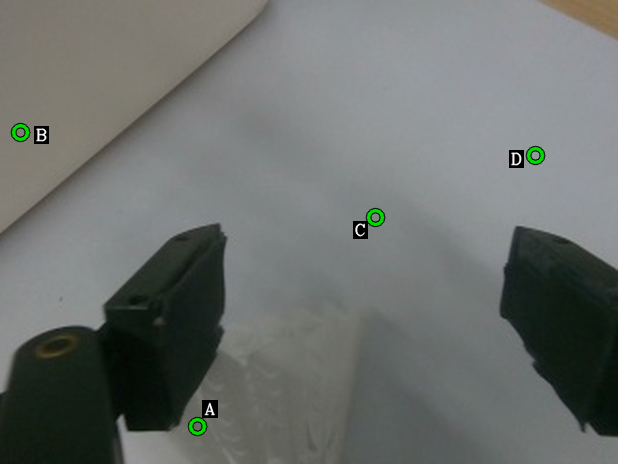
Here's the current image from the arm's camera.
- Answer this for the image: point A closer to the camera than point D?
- Yes.
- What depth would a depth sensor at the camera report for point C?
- Approximately 6.6 in.
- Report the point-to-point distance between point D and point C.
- I get 3.1 in.
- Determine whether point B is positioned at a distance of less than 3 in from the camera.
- No.
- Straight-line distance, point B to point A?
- The distance is about 4.1 in.
